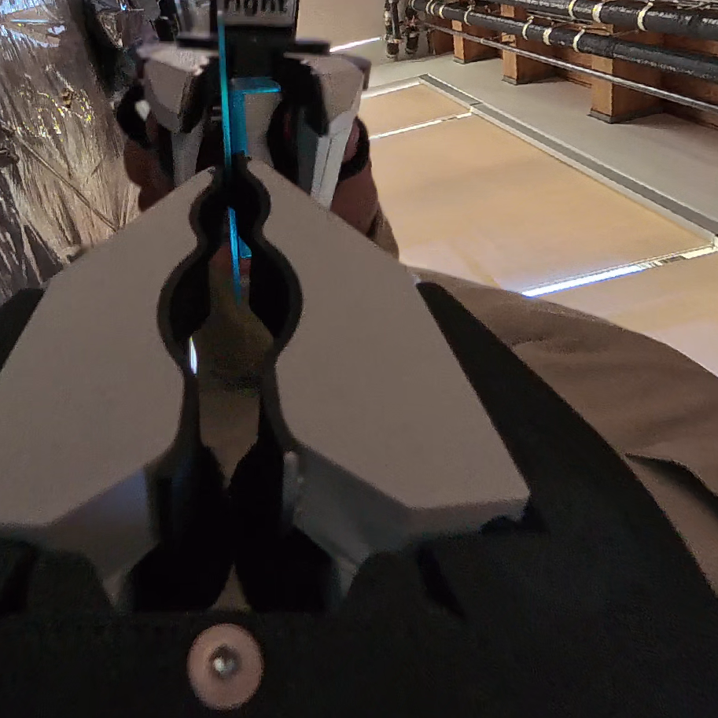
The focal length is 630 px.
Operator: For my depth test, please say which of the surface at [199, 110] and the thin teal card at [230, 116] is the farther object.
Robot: the surface at [199, 110]
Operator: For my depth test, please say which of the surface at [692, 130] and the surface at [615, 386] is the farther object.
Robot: the surface at [692, 130]
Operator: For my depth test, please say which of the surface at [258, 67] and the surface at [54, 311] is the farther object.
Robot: the surface at [258, 67]
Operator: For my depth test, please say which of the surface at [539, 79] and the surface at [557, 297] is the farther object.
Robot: the surface at [539, 79]
